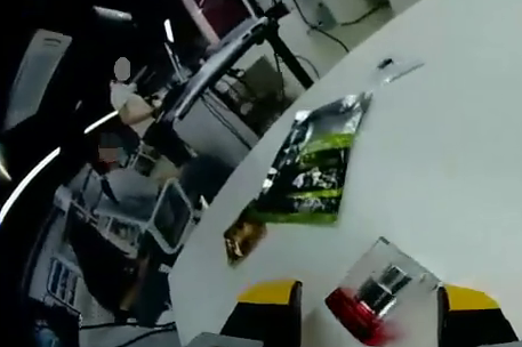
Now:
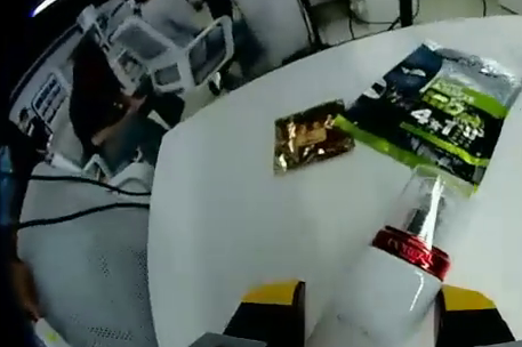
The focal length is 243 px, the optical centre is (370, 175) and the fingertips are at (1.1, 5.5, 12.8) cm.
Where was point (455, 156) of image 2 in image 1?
[323, 198]
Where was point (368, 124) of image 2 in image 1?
[269, 207]
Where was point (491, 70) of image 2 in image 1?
[347, 104]
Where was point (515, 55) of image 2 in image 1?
[370, 73]
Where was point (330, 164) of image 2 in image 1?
[259, 246]
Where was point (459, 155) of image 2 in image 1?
[325, 195]
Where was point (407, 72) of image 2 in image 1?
[287, 151]
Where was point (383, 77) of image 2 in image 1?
[271, 165]
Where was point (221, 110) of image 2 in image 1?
[195, 240]
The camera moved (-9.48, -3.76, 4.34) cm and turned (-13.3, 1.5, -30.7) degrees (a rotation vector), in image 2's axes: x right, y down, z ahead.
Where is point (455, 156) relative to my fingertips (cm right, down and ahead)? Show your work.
Same point in image 1: (323, 198)
Lens distortion: small
Corrected for the turn = (323, 198) rotated by (13.3, -1.5, 30.7) degrees = (326, 114)
Parallax in x = 326 − 455 = -129 px
Pixels from centre = 326 − 370 = -44 px
Depth = (focal length × move right − pixels from centre × move ahead) / parallax = (243 × (-9.48) − (-44) × 4.34) / (-129) = (-2303.64 − (-190.96)) / (-129) = -2112.68 / (-129) = 16.4 cm
Right of the camera ≈ 6.0 cm
Down from the camera ≈ -1.3 cm
Offset = (right, down, depth) − fingertips = (6.0, -1.3, 16.4) − (1.1, 5.5, 12.8) = (4.9, -6.8, 3.6) cm
Between the fingers? no
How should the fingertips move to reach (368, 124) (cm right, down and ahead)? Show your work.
Same point in image 1: (269, 207)
Lens distortion: too large to triangulate
Estimated depth ≈ 17.9 cm
Right of the camera = (x − centre x) × depth / focal length = (368 − 370) × 17.9 / 243 = -0.1 cm
Down from the camera = (y − centre y) × depth / focal length = (124 − 175) × 17.9 / 243 = -3.8 cm
Offset = (right, down, depth) − fingertips = (-0.1, -3.8, 17.9) − (1.1, 5.5, 12.8) = (-1.2, -9.3, 5.1) cm
Between the fingers? no
